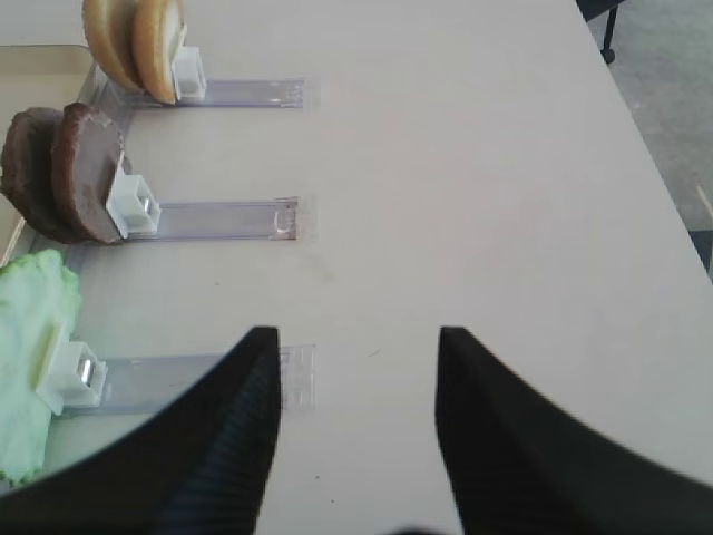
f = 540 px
Of the point at x=176, y=74 and the point at x=573, y=346, the one in front from the camera's view is the point at x=573, y=346.
Comparing the point at x=234, y=289 with the point at x=612, y=472, the nearer to the camera is the point at x=612, y=472.
In the comparison between the point at x=47, y=290 and the point at x=538, y=143, the closer to the camera is the point at x=47, y=290.
The estimated depth of the point at x=69, y=83 from the camera is 0.50 m.
The point at x=538, y=143 and the point at x=69, y=83 sit about 0.43 m from each other.
The point at x=612, y=472 and the point at x=234, y=289 are 0.33 m apart.
